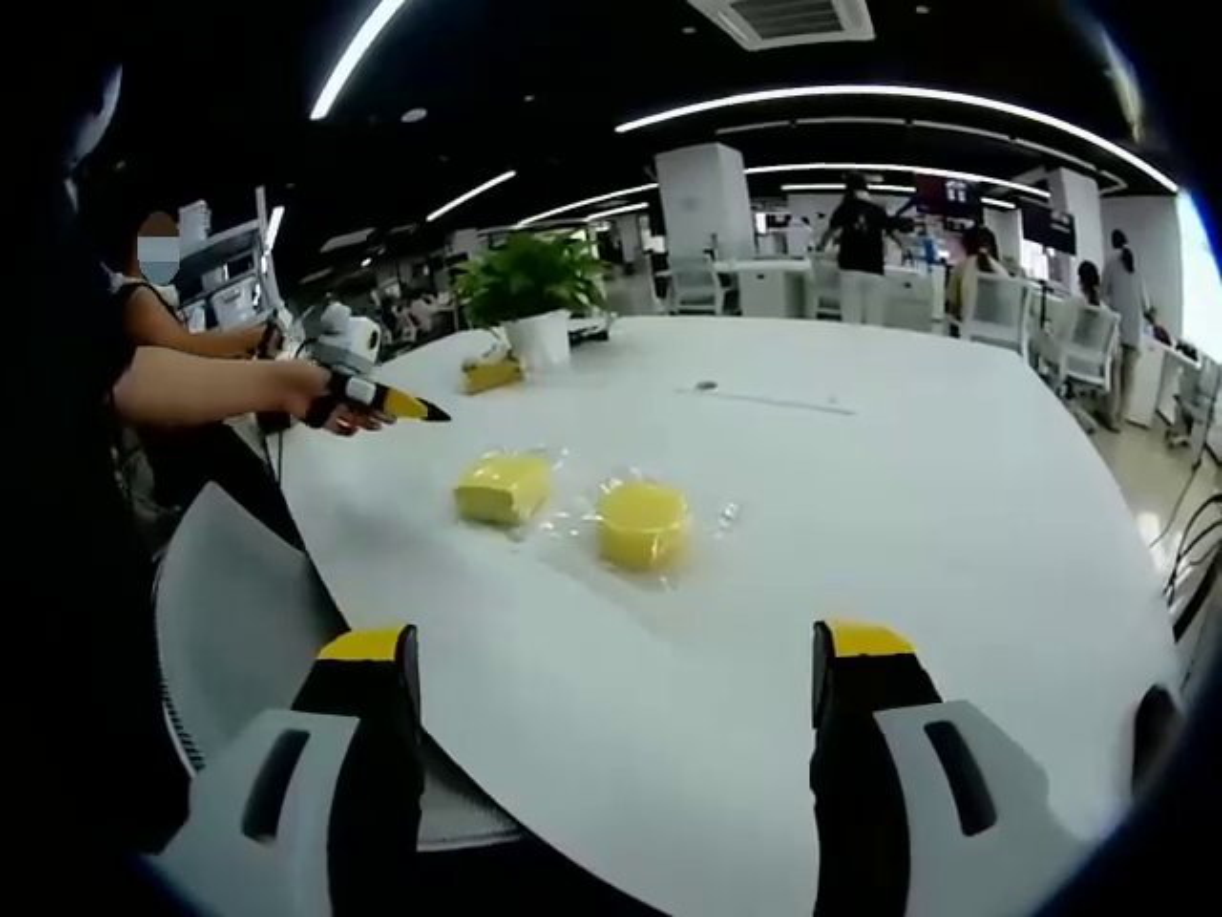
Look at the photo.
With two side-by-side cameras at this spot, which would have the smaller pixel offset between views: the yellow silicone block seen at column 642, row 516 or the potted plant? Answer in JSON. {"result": "the potted plant"}
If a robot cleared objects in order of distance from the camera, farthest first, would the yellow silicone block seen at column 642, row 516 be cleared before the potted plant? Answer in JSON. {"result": "no"}
